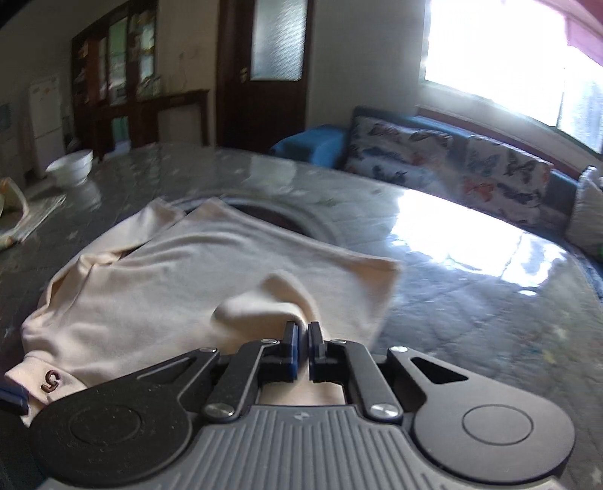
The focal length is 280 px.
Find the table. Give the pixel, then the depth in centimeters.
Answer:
(470,294), 28.4 centimeters

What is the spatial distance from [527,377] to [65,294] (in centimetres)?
47.6

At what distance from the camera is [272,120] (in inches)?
80.11

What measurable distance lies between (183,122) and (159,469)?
2633 millimetres

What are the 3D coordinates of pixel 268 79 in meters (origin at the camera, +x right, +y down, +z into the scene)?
(-0.269, -1.432, 1.865)

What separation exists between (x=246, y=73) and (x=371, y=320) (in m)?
2.320

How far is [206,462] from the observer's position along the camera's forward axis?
0.038 meters

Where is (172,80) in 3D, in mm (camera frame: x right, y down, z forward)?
(-1194, -1663, 1978)

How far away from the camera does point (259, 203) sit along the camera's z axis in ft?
1.443

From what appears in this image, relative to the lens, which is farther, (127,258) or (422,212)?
(422,212)

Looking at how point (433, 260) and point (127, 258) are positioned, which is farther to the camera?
point (433, 260)

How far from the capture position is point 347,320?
24.6 cm

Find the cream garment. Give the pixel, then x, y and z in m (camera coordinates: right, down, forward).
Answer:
[169, 271], at (-0.145, 0.012, 0.282)

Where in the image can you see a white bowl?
(71,166)

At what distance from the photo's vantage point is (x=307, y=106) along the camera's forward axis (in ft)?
5.948

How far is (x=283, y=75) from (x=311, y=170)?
1.728m

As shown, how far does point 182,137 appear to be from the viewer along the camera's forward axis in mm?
2189

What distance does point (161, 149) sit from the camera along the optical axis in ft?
2.403

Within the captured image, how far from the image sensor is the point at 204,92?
6.522 feet

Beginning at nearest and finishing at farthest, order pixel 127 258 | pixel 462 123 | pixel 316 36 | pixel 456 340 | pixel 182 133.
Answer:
pixel 456 340
pixel 127 258
pixel 316 36
pixel 462 123
pixel 182 133
